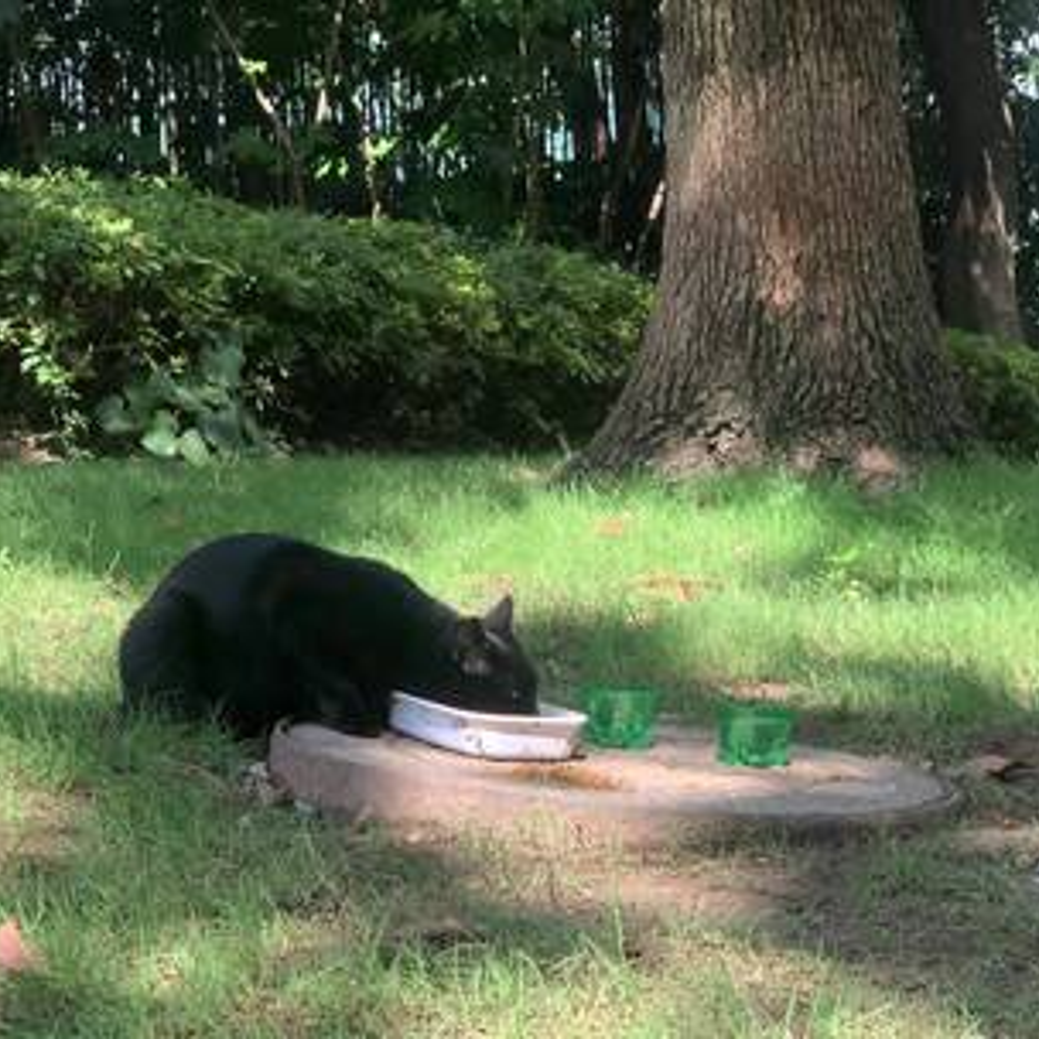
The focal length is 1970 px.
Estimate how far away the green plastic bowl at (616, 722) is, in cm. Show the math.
Endpoints: (587, 718), (657, 718)
Physical size ≈ 13.4 cm
Size in pixels = 657 - 587 = 70 px
Distance from the camera = focal length · physical size / size in pixels = 1970 · 13.4 / 70 = 377.1 cm
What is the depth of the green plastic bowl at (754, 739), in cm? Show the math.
Endpoints: (717, 735), (791, 735)
Physical size ≈ 13.6 cm
Size in pixels = 791 - 717 = 74 px
Distance from the camera = focal length · physical size / size in pixels = 1970 · 13.6 / 74 = 362.1 cm
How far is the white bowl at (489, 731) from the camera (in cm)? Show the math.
Endpoints: (389, 722), (582, 736)
Physical size ≈ 35.0 cm
Size in pixels = √((582 - 389)² + (736 - 722)²) = 194 px
Distance from the camera = focal length · physical size / size in pixels = 1970 · 35.0 / 194 = 355.4 cm
